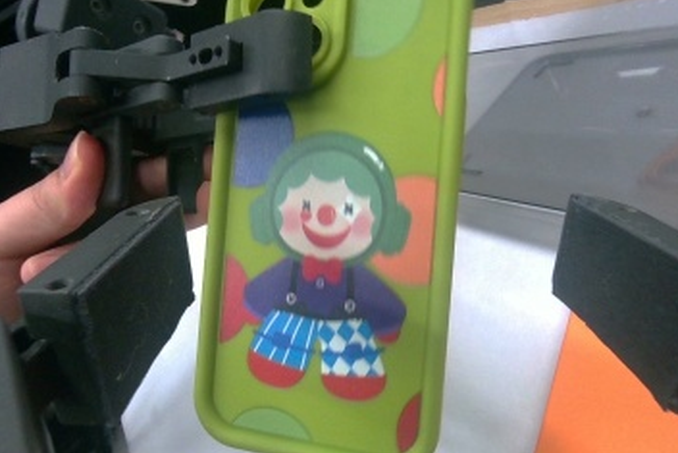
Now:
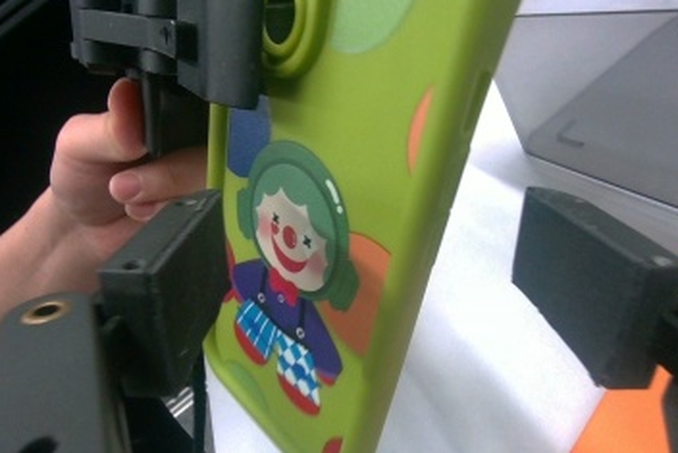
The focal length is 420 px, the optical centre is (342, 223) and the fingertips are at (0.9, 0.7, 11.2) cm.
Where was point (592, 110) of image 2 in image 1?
[483, 143]
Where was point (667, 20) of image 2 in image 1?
[524, 66]
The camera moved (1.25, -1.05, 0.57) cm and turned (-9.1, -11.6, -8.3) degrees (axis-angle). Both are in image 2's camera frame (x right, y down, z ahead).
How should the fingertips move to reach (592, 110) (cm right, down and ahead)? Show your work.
Match in image 1: (483, 143)
Lens distortion: small
With the camera's turn undone = (483, 143) rotated by (9.1, 11.6, 8.3) degrees = (612, 91)
Parallax in x = 612 − 592 = 20 px
Pixels from centre = 612 − 342 = 270 px
Depth = (focal length × move right − pixels from centre × move ahead) ÷ parallax = (420 × 1.25 − 270 × 0.57) ÷ 20 = (525 − 153.9) ÷ 20 = 371.1 ÷ 20 = 18.6 cm
Right of the camera = (x − centre x) × depth ÷ focal length = (592 − 342) × 18.6 ÷ 420 = 11.1 cm
Down from the camera = (y − centre y) × depth ÷ focal length = (110 − 223) × 18.6 ÷ 420 = -5.0 cm
Offset = (right, down, depth) − fingertips = (11.1, -5.0, 18.6) − (0.9, 0.7, 11.2) = (10.2, -5.7, 7.4) cm
Would closing now pinch that exact spot? no
